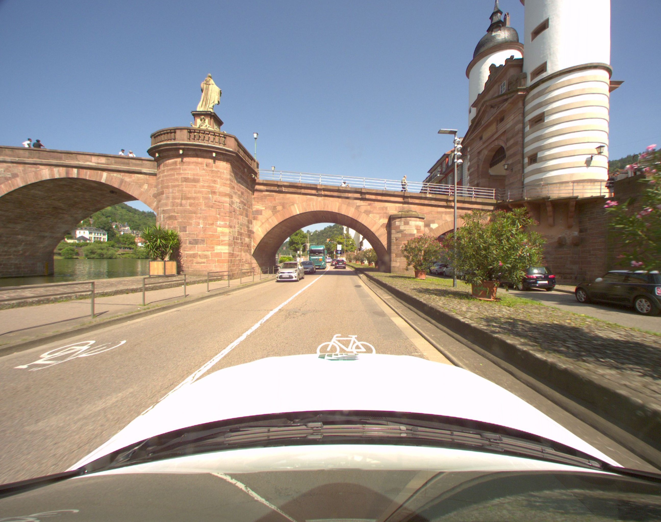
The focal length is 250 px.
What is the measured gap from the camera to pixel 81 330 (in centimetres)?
537

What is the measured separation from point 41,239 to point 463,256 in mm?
42175

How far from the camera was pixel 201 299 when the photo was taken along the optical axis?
32.4 ft

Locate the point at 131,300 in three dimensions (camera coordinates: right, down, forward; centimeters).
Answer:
(-705, 141, 856)

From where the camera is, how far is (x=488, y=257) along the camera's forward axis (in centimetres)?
703

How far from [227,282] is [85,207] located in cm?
2543

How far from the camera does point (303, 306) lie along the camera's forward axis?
26.9 feet

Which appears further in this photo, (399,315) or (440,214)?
(440,214)

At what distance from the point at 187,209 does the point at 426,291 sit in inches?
604

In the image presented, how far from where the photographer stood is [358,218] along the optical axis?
68.3 ft

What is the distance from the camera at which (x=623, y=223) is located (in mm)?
2916

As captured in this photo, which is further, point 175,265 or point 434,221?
point 434,221

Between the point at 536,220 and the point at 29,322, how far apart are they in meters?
12.8

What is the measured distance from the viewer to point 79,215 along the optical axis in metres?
28.8

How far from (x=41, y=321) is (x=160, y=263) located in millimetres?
9337

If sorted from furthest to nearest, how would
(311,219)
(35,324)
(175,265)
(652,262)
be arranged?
(311,219)
(175,265)
(35,324)
(652,262)

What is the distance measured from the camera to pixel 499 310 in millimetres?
5571

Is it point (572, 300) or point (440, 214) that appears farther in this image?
point (440, 214)

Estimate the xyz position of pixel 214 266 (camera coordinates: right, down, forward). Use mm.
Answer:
(-8028, 439, 16420)

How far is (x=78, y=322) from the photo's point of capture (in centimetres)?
575

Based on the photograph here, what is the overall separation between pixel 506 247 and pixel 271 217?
17.9 metres

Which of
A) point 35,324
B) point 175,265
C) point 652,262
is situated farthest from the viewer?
point 175,265

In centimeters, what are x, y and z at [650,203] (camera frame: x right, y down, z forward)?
(324, -57, 255)
